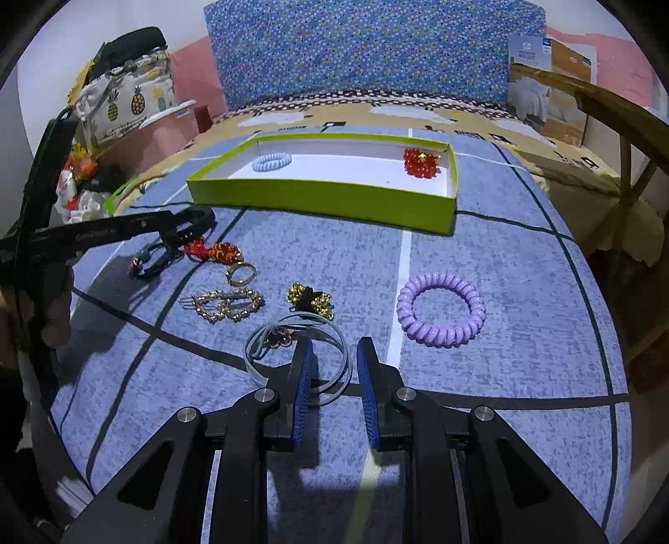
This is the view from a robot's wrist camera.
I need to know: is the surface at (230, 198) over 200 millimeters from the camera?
Yes.
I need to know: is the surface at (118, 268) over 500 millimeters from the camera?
No.
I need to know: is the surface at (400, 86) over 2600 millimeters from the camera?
No.
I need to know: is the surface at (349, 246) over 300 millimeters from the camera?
No.
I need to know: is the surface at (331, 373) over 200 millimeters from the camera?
No.
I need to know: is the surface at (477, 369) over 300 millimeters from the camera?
No.
